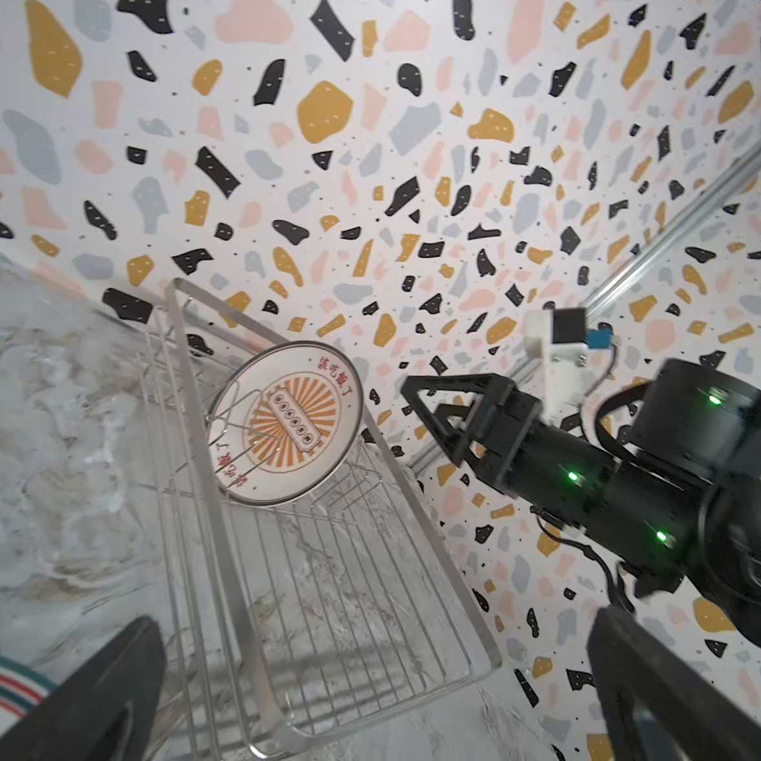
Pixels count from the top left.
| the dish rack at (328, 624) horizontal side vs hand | left |
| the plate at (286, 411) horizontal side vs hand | left |
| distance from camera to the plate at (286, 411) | 17.3 inches |
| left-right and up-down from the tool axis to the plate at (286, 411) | left: 3.6 inches, then down: 5.1 inches |
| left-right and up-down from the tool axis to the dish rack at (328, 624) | left: 1.8 inches, then down: 11.8 inches |
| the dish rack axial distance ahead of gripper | 8.8 inches |
